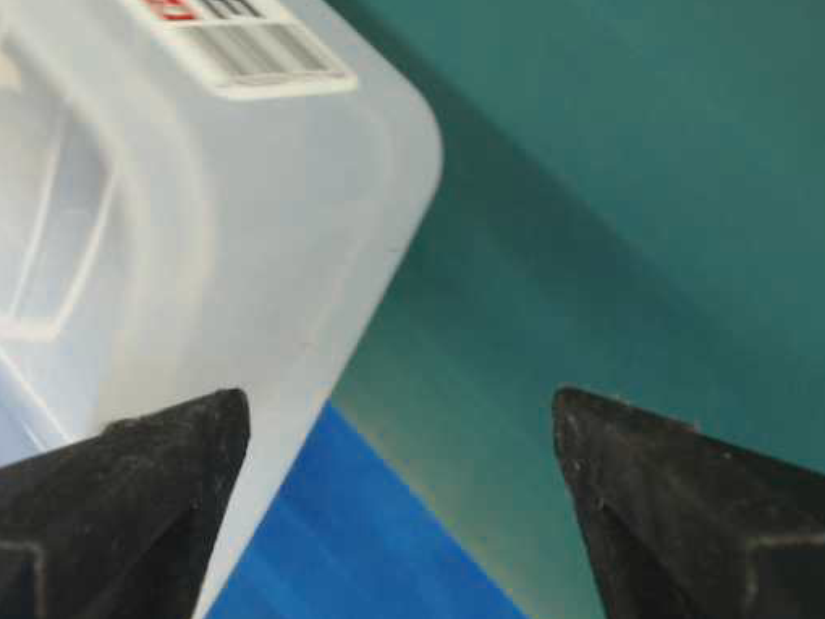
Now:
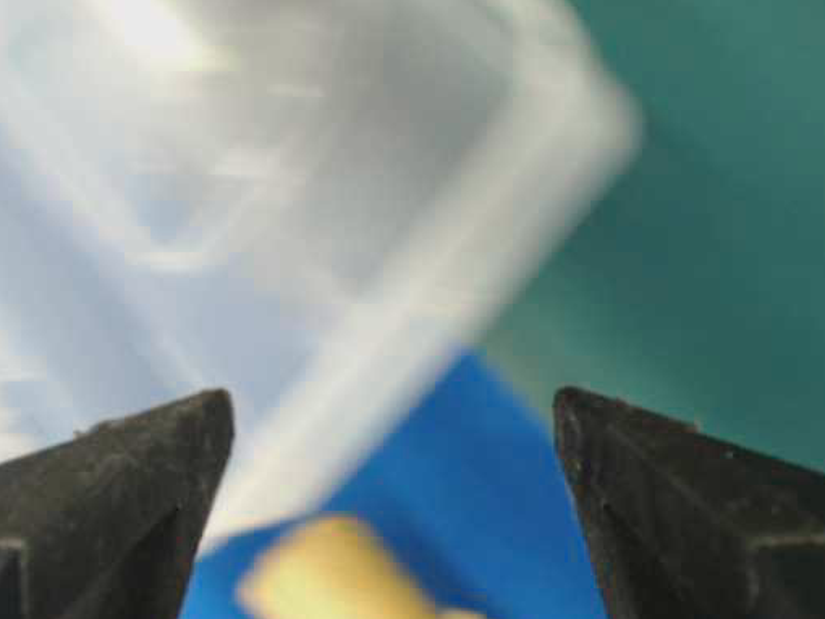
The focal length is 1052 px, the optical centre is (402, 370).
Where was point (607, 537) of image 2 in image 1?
on the gripper
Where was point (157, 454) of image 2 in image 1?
on the gripper
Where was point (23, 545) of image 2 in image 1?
on the gripper
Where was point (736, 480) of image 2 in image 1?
on the gripper
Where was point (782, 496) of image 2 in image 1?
on the gripper
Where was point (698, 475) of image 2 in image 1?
on the gripper
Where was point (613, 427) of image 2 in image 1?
on the gripper
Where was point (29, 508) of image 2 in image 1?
on the gripper
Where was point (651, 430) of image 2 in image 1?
on the gripper
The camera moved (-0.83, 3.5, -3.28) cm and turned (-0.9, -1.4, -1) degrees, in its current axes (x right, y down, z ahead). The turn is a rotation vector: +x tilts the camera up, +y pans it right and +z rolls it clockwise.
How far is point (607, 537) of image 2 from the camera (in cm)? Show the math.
In image 1: it moves with the camera, so can't triangulate
Depth by eye ≈ 13.6 cm
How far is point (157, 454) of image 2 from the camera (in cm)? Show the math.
In image 1: it moves with the camera, so can't triangulate
Depth by eye ≈ 12.5 cm
